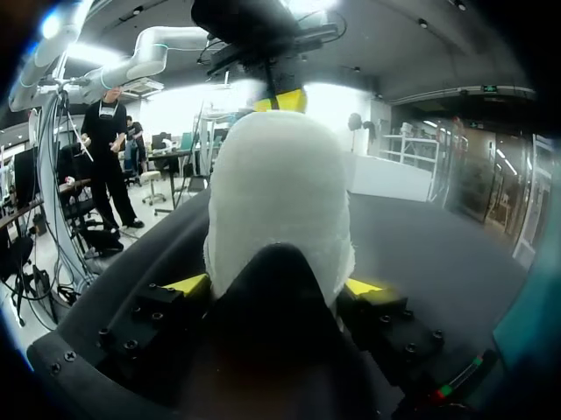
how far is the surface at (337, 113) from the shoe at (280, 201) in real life Around 504.5 cm, point to point.
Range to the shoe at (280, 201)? The depth is 7.1 cm.
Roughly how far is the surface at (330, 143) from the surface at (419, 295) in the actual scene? They're about 15.8 cm apart.
